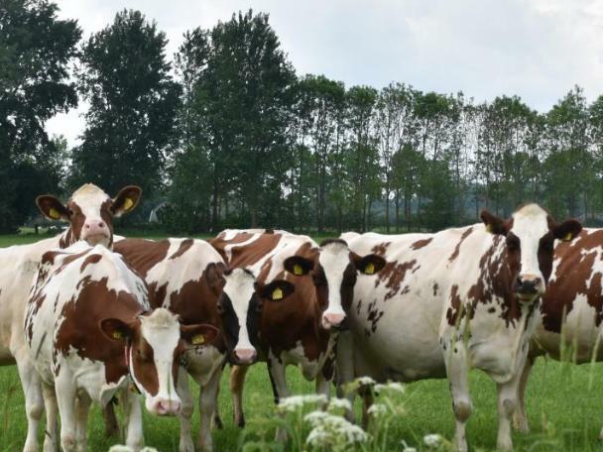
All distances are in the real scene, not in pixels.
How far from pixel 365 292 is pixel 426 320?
0.70 metres

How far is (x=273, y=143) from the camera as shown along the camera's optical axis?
261 feet

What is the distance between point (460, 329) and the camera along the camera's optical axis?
9.91 meters

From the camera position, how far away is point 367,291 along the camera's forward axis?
11.2 m

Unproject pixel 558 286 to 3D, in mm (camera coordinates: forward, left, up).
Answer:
(11641, -2509, -591)

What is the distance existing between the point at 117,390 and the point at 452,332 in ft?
9.95

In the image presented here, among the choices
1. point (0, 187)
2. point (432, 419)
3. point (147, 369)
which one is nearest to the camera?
point (147, 369)

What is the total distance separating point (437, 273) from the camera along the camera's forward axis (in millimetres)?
10903

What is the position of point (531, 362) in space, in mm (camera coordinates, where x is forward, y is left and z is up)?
(12627, -2429, -1442)

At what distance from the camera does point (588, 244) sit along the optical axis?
11.9m

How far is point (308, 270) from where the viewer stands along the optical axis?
10706 millimetres

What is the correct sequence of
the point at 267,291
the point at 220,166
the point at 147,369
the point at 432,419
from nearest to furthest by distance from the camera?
the point at 147,369 → the point at 267,291 → the point at 432,419 → the point at 220,166

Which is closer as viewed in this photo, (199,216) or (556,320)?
(556,320)

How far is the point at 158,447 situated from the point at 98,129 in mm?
69368

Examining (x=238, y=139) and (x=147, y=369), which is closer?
(x=147, y=369)

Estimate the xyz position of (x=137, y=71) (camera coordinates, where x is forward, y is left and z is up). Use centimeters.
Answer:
(7975, 1046, 985)

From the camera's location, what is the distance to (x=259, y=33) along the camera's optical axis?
81.3 metres

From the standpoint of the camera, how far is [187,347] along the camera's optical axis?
915 centimetres

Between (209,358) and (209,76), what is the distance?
71.5 metres

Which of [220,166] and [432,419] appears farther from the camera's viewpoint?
[220,166]

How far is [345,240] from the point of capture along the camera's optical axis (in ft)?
38.1

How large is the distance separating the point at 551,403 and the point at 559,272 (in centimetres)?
207

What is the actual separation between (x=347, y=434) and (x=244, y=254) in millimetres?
8683
